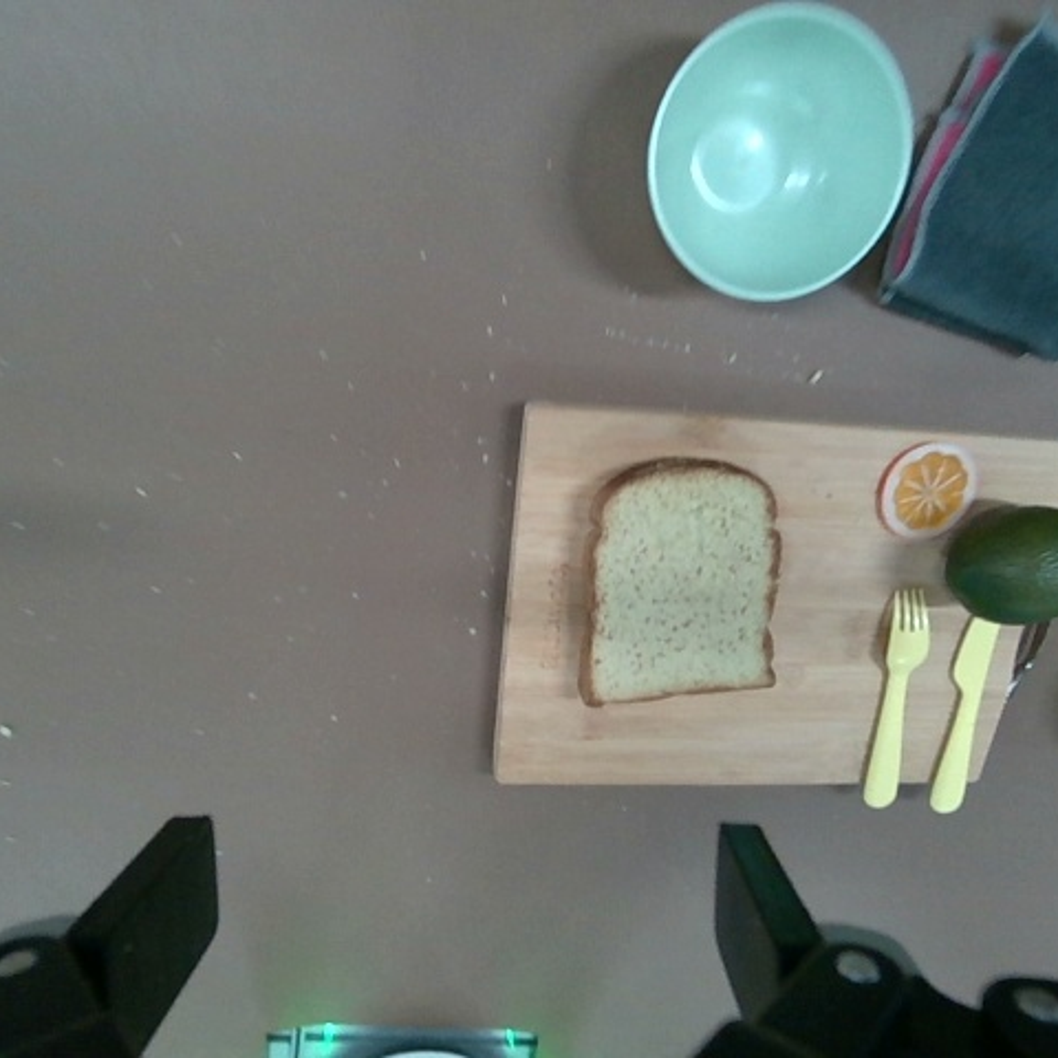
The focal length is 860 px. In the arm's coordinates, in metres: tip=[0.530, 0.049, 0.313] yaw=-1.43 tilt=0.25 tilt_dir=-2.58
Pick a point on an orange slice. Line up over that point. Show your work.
Orange slice: pixel (929, 483)
Going straight down, the gripper lands at: (441, 444)
Error right in the image ≈ 0.273 m
Error up in the image ≈ -0.027 m
Image right, in the arm's axes = (cos(yaw), sin(yaw)) = (cos(-1.43), sin(-1.43)) = (0.140, -0.990)
Image up, in the arm's axes = (-sin(yaw), cos(yaw)) = (0.990, 0.140)
Move = error right * image right + error up * image up = 0.273 * (0.140, -0.990) + (-0.027) * (0.990, 0.140) = (0.011, -0.274) m
New position = tip + move = (0.530, 0.049) + (0.011, -0.274) = (0.541, -0.225) m
Distance to move = sqrt(0.011^2 + (-0.274)^2) = 0.274 m
Lined up already (within 0.02 m)? 0.274 >= 0.02, so no
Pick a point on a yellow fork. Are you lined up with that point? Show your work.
Yellow fork: pixel (909, 638)
Going straight down, the gripper lands at: (441, 444)
Error right in the image ≈ 0.274 m
Error up in the image ≈ -0.123 m
Image right, in the arm's axes = (cos(yaw), sin(yaw)) = (cos(-1.43), sin(-1.43)) = (0.140, -0.990)
Image up, in the arm's axes = (-sin(yaw), cos(yaw)) = (0.990, 0.140)
Move = error right * image right + error up * image up = 0.274 * (0.140, -0.990) + (-0.123) * (0.990, 0.140) = (-0.083, -0.288) m
New position = tip + move = (0.530, 0.049) + (-0.083, -0.288) = (0.447, -0.239) m
Distance to move = sqrt((-0.083)^2 + (-0.288)^2) = 0.300 m
Lined up (within 0.02 m)? 0.300 >= 0.02, so no
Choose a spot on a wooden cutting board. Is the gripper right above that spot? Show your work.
Wooden cutting board: pixel (801, 728)
Going straight down, the gripper lands at: (441, 444)
Error right in the image ≈ 0.219 m
Error up in the image ≈ -0.190 m
Image right, in the arm's axes = (cos(yaw), sin(yaw)) = (cos(-1.43), sin(-1.43)) = (0.140, -0.990)
Image up, in the arm's axes = (-sin(yaw), cos(yaw)) = (0.990, 0.140)
Move = error right * image right + error up * image up = 0.219 * (0.140, -0.990) + (-0.190) * (0.990, 0.140) = (-0.157, -0.243) m
New position = tip + move = (0.530, 0.049) + (-0.157, -0.243) = (0.373, -0.194) m
Distance to move = sqrt((-0.157)^2 + (-0.243)^2) = 0.289 m
Lined up (within 0.02 m)? 0.289 >= 0.02, so no
